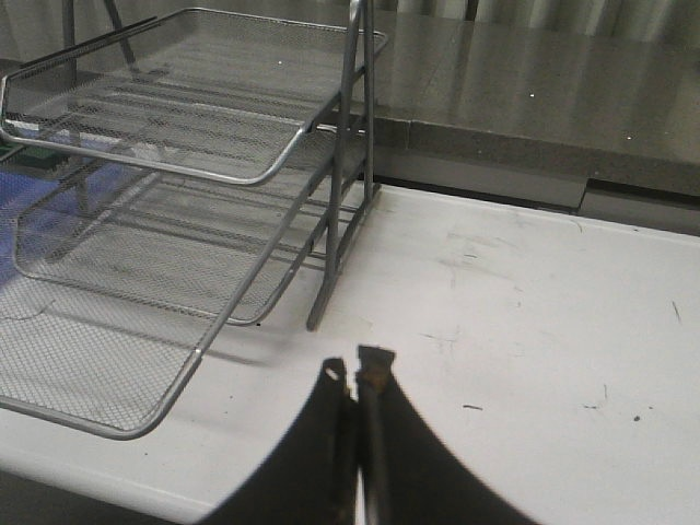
- Seen from the camera, which is farther off, point 583,370 or point 394,409? Answer in a sentence.
- Of point 583,370 and point 394,409, the more remote from the camera is point 583,370.
- Depth to point 276,353, please. Answer in a sentence.
- The range from the camera to point 276,353 is 46.2 centimeters.
- How far off is point 167,118 from point 276,353? Answer in a sentence.
- The Euclidean distance from point 276,353 to point 167,118 measures 22.5 centimeters.
- Checking: how far is point 123,488 from my camera right now? Answer in a sentence.
- In camera coordinates, point 123,488 has a depth of 36.0 centimeters.
- distance from camera to point 346,109? Answer in a sentence.
- The range from the camera to point 346,109 is 45.8 centimeters.
- Range to point 167,118? Answer in a sentence.
- The distance between the lens and point 167,118 is 47.2 centimeters.
- How far is point 599,500 from me, looking through this camera? Answer in a sentence.
- From where the picture was taken, point 599,500 is about 36.9 centimeters away.
